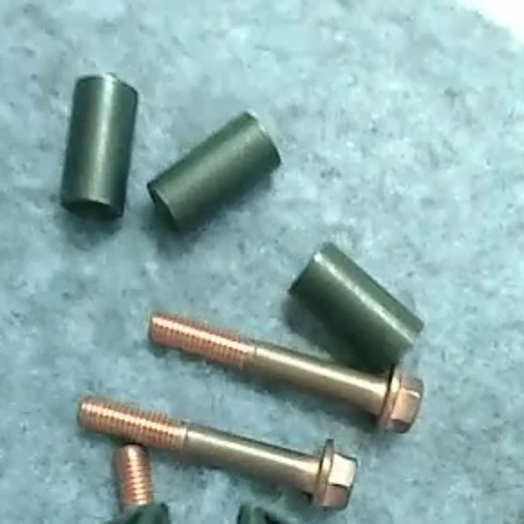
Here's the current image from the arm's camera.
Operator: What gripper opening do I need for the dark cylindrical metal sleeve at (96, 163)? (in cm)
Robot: 1.7 cm
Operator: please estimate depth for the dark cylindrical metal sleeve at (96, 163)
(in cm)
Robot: 21.5 cm
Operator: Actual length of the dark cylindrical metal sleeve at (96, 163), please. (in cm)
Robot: 3.8 cm
